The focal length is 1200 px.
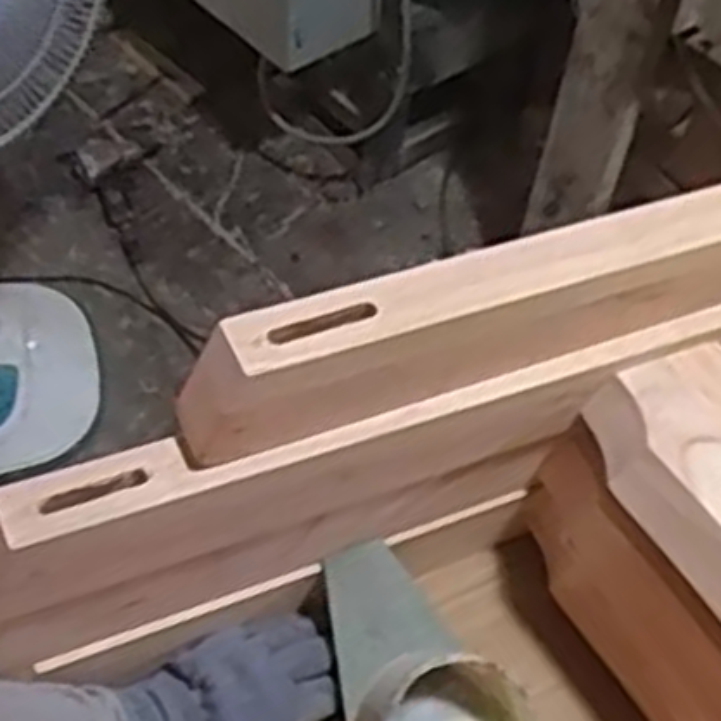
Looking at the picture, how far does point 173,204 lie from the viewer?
1.96 m

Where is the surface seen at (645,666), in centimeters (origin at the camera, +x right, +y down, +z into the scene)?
(14.6, 15.8, 63.1)

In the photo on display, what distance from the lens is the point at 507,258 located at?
0.54 metres

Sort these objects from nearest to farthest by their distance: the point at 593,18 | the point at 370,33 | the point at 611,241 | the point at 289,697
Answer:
the point at 611,241 → the point at 289,697 → the point at 593,18 → the point at 370,33

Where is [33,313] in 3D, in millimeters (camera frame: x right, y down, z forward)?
(-489, -70, 1768)

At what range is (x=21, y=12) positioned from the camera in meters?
1.15

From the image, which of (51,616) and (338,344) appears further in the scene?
(51,616)

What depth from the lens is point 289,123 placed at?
2.08 m

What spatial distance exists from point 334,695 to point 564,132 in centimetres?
112.9

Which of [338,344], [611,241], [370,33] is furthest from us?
[370,33]

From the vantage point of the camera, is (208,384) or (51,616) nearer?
(208,384)

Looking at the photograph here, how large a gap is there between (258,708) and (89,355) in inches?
50.73

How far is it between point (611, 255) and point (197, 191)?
1520 millimetres

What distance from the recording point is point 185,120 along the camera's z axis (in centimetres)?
212.3

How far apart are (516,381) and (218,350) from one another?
0.16 meters

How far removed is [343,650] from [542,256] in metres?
0.23

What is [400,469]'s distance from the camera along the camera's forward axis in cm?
57.8

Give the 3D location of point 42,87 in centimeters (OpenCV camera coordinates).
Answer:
(-33.5, -28.8, 124.6)

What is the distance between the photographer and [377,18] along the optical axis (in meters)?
1.84

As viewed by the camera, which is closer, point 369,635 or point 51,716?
point 51,716

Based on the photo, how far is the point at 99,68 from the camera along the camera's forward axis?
2193mm

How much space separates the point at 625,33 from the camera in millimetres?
1477

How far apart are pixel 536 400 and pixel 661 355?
0.233ft
